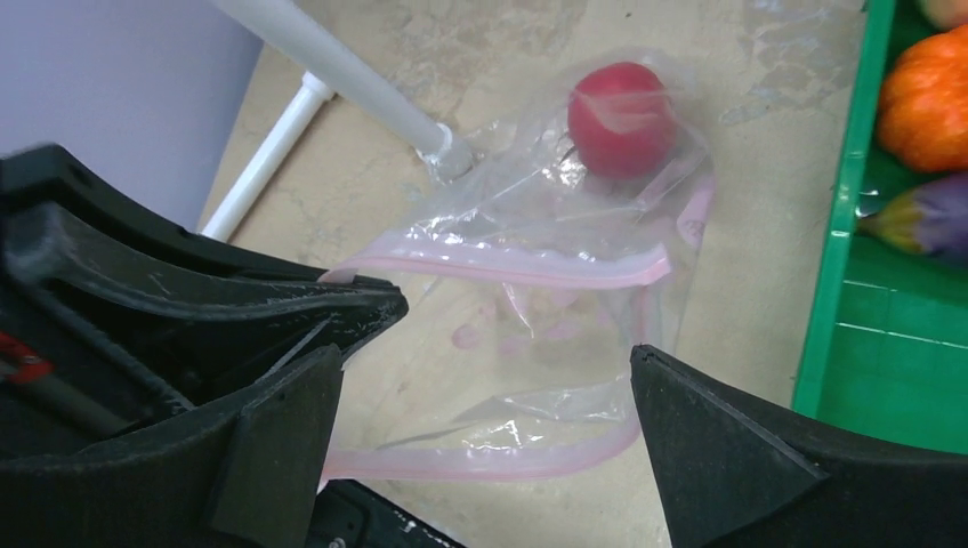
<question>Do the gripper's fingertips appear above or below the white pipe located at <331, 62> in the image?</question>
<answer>In the image, the gripper's fingertips are below the white pipe located at <331, 62>.</answer>
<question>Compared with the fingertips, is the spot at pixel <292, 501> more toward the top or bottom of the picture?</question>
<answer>The spot at pixel <292, 501> is nearer the bottom of the picture than the fingertips.</answer>
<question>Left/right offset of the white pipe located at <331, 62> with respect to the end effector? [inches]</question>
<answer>That's 3.6 inches left.</answer>
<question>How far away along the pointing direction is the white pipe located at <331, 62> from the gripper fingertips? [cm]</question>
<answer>Around 20.5 centimetres to go.</answer>
